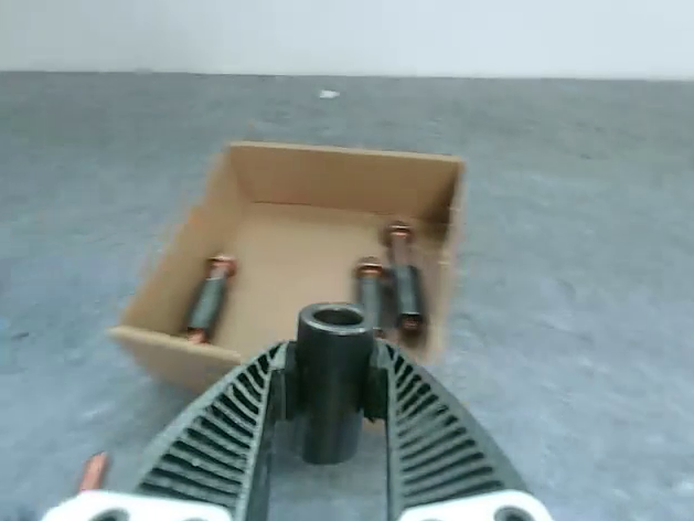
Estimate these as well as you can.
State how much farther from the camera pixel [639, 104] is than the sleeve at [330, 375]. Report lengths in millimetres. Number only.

265

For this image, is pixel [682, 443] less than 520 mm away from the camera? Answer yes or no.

yes

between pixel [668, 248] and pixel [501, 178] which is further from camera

pixel [501, 178]

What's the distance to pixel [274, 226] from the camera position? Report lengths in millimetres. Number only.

349

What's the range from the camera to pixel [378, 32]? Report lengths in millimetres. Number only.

424

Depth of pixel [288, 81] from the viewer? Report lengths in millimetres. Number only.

474

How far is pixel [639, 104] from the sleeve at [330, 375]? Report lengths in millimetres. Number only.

380

